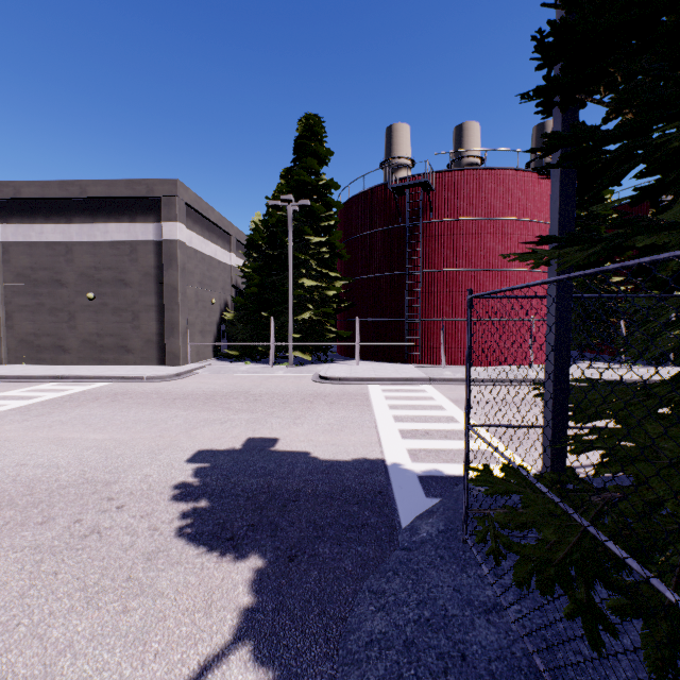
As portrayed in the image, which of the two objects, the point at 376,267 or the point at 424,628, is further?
the point at 376,267

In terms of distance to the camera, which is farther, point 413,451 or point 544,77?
point 413,451

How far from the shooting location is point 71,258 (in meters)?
20.5

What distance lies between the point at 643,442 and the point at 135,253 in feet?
77.5

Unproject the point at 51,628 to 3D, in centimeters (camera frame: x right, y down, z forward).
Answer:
(-272, 272, 321)

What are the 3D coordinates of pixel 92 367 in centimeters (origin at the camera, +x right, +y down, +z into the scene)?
(-1446, 159, 1991)

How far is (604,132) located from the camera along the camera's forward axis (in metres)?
1.92

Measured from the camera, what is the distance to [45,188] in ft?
65.6

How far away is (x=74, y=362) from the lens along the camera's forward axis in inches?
818

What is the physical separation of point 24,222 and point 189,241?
945cm

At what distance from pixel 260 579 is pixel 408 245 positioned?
69.5ft

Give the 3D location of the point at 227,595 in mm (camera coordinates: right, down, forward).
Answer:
(-1185, 2702, 3596)

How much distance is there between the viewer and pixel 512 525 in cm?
221

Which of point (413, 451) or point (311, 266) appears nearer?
point (413, 451)

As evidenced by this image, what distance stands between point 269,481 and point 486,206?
21.0 m

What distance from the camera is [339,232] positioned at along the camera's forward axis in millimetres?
25172

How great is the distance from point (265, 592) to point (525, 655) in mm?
2482

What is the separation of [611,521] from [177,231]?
73.2 ft

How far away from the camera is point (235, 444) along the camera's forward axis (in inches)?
316

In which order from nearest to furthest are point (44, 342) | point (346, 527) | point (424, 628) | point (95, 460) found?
point (424, 628) < point (346, 527) < point (95, 460) < point (44, 342)

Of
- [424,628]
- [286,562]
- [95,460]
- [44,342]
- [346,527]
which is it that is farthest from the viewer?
[44,342]

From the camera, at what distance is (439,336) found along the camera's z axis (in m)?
21.8

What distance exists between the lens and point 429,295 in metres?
21.9
